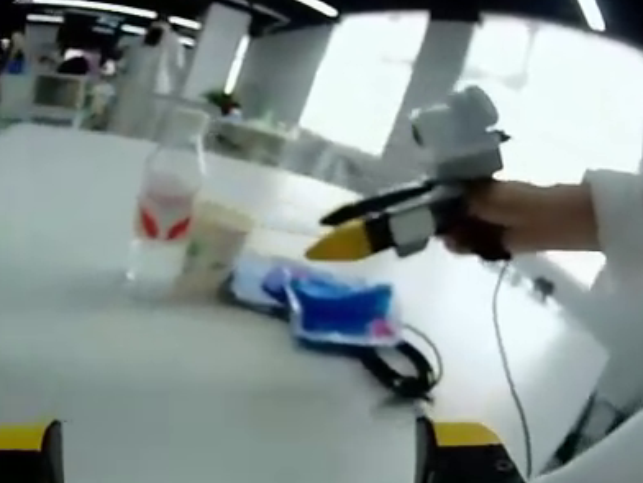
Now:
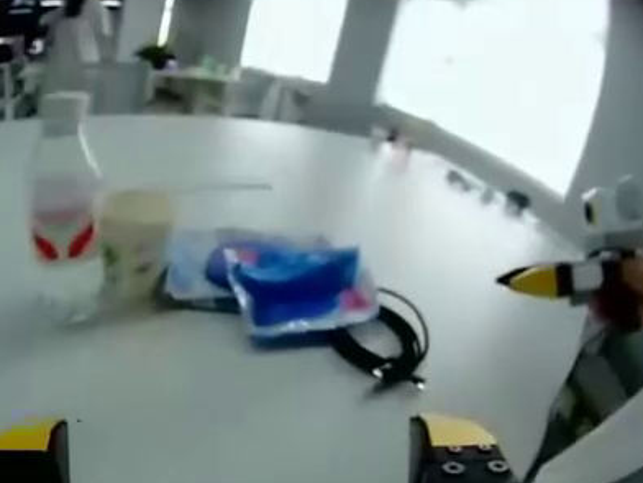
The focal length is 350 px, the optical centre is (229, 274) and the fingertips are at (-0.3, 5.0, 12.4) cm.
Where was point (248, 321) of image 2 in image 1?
[297, 324]
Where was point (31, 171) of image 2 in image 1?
[155, 161]
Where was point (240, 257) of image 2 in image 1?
[295, 275]
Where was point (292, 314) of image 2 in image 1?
[333, 328]
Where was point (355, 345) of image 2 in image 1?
[380, 362]
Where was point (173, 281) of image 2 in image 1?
[237, 283]
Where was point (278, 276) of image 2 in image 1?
[327, 295]
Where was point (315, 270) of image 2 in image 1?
[359, 295]
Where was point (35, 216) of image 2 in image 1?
[147, 195]
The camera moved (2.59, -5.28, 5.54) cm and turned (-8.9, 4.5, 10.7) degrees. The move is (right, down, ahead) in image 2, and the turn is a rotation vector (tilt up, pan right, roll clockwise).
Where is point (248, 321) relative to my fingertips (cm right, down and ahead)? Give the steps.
Same point in image 1: (297, 324)
Lens distortion: small
Corrected for the turn = (297, 324) rotated by (8.9, -4.5, -10.7) degrees = (271, 259)
Shift in y = 259 - 321 = -62 px
Pixels from centre = 259 - 274 = -15 px
Depth = (focal length × move down - pixels from centre × move ahead) / shift = (350 × (-5.28) - (-15) × 5.54) / (-62) = (-1848 - (-83.1)) / (-62) = -1764.9 / (-62) = 28.5 cm
Right of the camera = (x - centre x) × depth / focal length = (248 - 229) × 28.5 / 350 = 1.5 cm
Down from the camera = (y - centre y) × depth / focal length = (321 - 274) × 28.5 / 350 = 3.8 cm
Offset = (right, down, depth) - fingertips = (1.5, 3.8, 28.5) - (-0.3, 5.0, 12.4) = (1.8, -1.2, 16.1) cm
Is that point where the fingertips would close? no
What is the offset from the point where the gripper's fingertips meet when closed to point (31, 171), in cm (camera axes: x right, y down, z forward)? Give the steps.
Same point in image 1: (155, 161)
Lens distortion: too large to triangulate
Depth by eye ≈ 20.2 cm
Right of the camera ≈ -13.4 cm
Down from the camera ≈ -7.0 cm
Offset = (right, down, depth) - fingertips = (-13.4, -7.0, 20.2) - (-0.3, 5.0, 12.4) = (-13.1, -12.0, 7.8) cm
Is that point where the fingertips would close? no
